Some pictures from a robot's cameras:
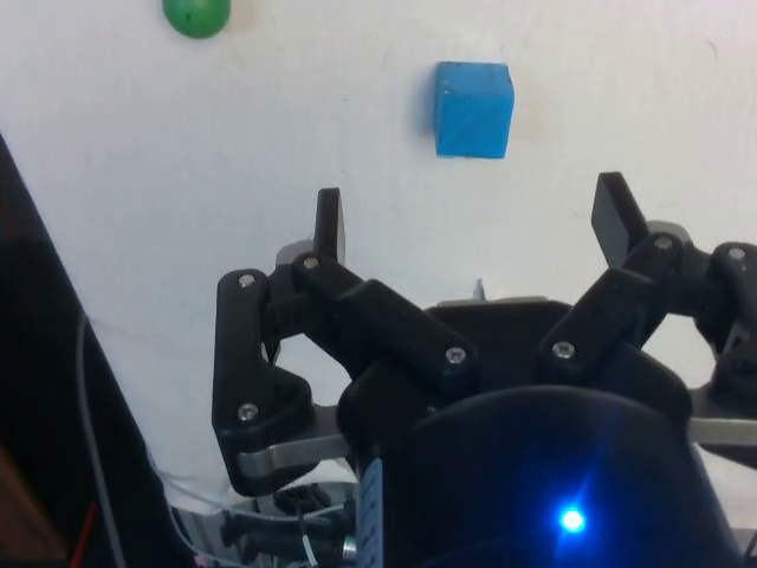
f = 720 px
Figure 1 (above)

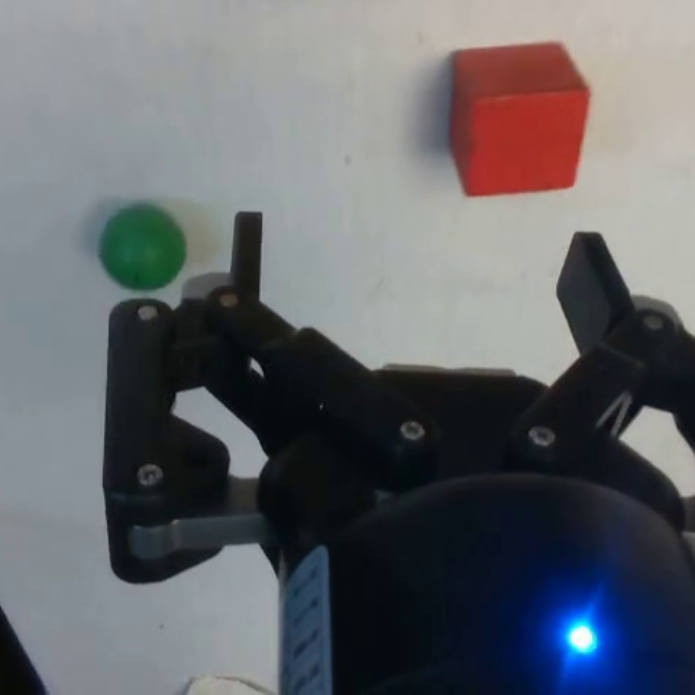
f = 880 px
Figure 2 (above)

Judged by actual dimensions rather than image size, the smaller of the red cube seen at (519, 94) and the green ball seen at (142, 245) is the green ball.
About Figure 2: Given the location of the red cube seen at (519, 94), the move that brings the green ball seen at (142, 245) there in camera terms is 0.168 m to the right, 0.055 m up and 0.057 m back.
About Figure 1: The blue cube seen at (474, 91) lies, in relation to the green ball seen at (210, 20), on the right side of it in the image.
